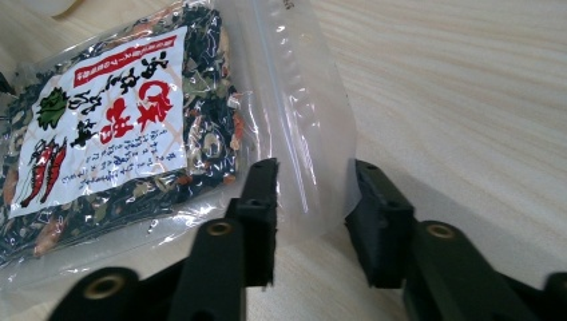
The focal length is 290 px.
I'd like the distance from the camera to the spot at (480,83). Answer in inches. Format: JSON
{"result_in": 4.7}
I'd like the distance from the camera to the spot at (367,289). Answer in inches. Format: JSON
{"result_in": 4.2}
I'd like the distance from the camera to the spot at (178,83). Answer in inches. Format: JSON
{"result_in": 6.1}
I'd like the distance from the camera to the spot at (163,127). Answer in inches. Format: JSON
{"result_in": 5.8}
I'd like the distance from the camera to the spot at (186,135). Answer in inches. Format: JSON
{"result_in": 5.7}
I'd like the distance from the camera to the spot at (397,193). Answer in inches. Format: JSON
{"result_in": 3.0}
